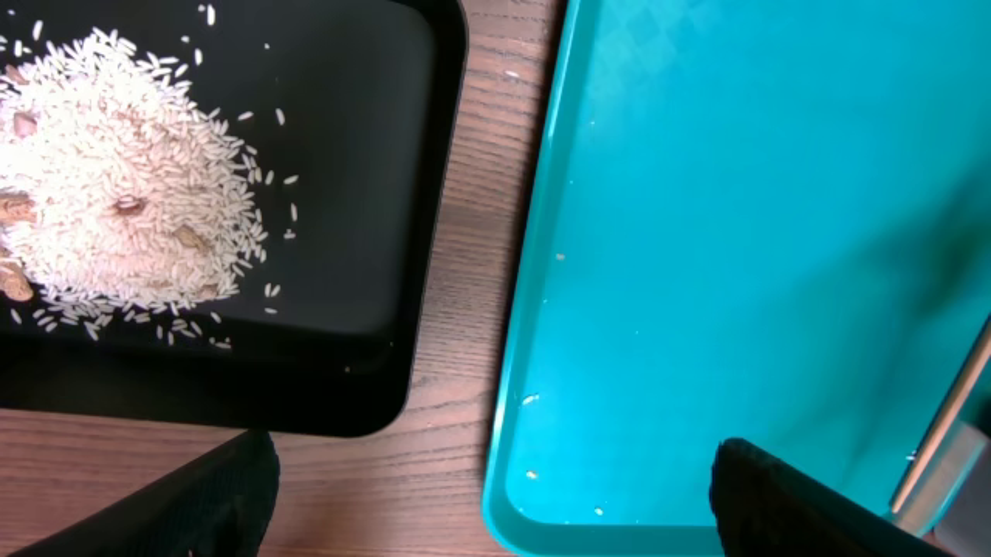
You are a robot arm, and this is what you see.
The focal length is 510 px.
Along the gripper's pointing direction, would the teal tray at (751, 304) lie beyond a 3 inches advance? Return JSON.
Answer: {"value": true}
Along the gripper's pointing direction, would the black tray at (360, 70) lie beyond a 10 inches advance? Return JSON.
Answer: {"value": false}
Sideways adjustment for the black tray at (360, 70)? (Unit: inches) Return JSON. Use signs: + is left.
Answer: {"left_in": 2.1}
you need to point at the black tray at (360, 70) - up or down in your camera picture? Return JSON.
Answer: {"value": "up"}
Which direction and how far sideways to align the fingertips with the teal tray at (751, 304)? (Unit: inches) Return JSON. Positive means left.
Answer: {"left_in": -5.3}
